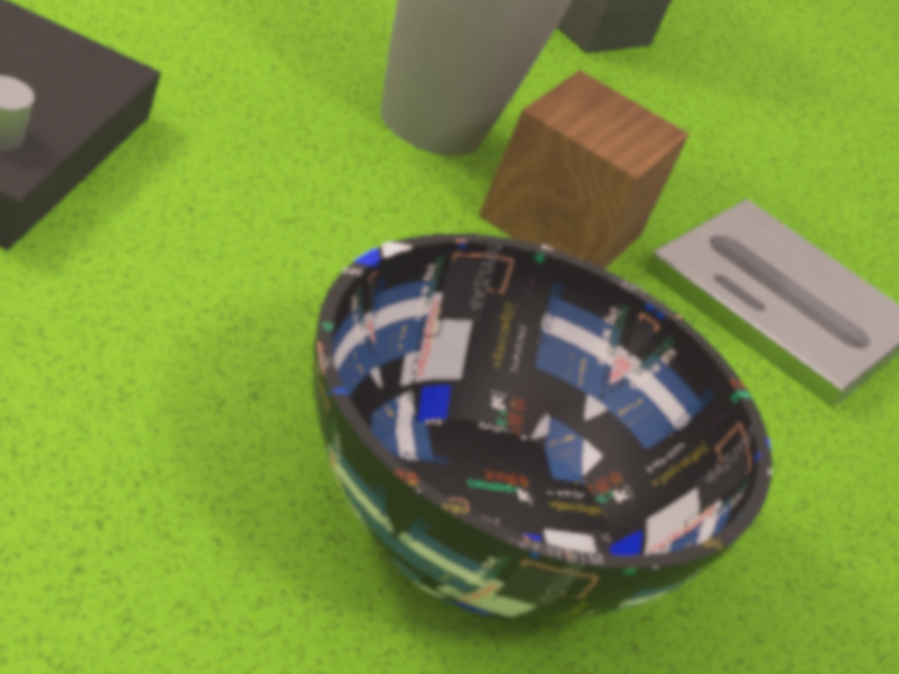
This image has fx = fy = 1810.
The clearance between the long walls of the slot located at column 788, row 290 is 0.014 m.
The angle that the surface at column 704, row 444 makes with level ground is 68°.
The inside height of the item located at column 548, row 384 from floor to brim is 0.043 m.
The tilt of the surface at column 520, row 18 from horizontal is 84°.
